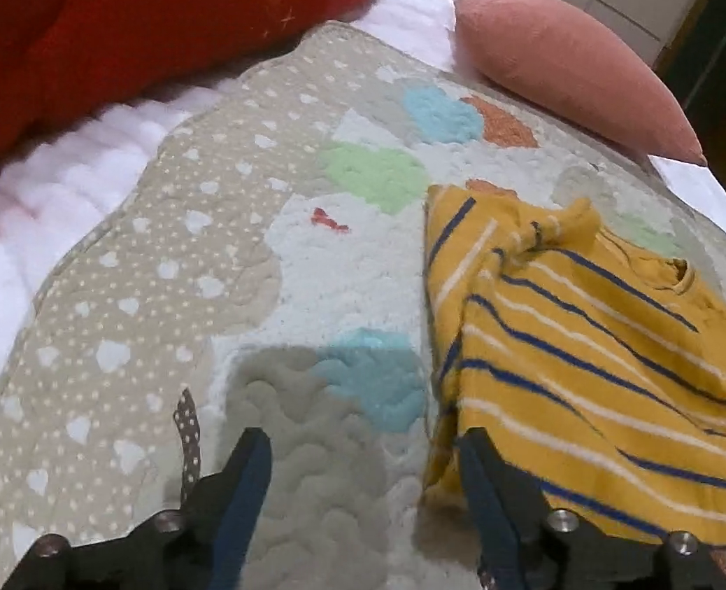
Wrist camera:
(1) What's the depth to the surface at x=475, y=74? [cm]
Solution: 57.6 cm
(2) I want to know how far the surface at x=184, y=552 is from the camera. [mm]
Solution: 67 mm
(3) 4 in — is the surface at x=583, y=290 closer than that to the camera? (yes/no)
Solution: No
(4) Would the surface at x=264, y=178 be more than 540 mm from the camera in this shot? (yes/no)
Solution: No
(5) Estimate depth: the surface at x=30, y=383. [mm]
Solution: 150 mm
